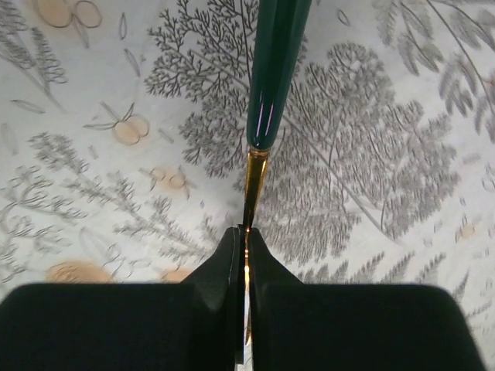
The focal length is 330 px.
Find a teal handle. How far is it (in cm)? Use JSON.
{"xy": [285, 15], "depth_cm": 9.5}
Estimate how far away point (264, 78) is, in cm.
10.8
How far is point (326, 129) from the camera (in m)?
0.14
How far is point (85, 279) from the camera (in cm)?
18.6
